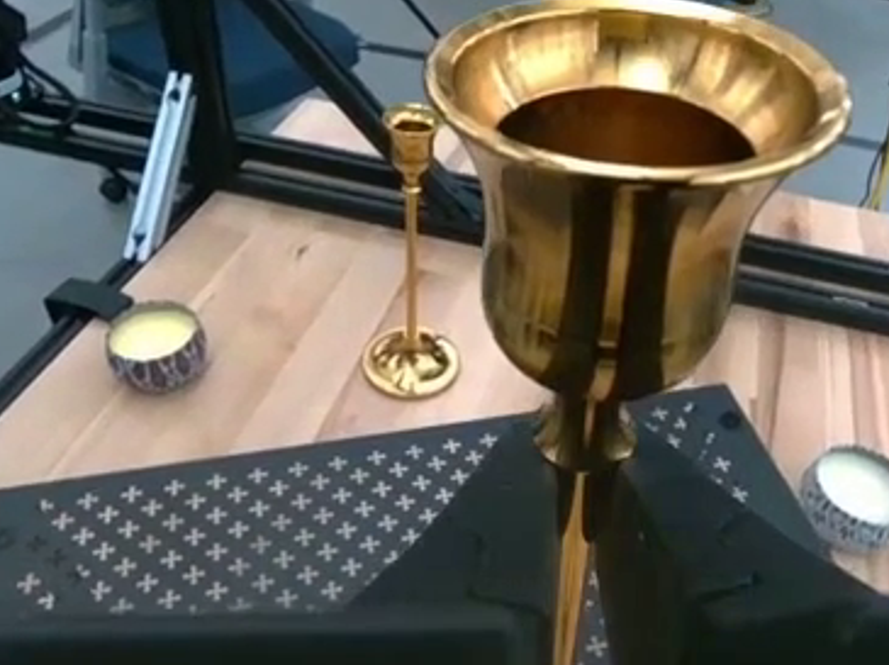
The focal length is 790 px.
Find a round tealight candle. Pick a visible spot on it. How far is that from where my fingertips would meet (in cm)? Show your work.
Where the fingertips would meet: pixel (571, 448), depth ≈ 10.9 cm
Round tealight candle: pixel (152, 332), depth ≈ 52.0 cm
Forward = object depth - fingertip depth = 52.0 - 10.9 = 41.1 cm
Right of the fingertips ≈ -23.7 cm
Down from the fingertips ≈ -0.6 cm
Total distance = sqrt(forward^2 + right^2 + down^2) = sqrt(41.1^2 + (-23.7)^2 + (-0.6)^2) = 47.4 cm
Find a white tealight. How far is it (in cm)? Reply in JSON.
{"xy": [856, 478], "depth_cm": 47.0}
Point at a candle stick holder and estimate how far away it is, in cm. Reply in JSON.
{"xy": [407, 356], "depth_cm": 55.1}
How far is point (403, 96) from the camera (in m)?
2.569
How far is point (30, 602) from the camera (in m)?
0.273
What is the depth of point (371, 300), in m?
0.605
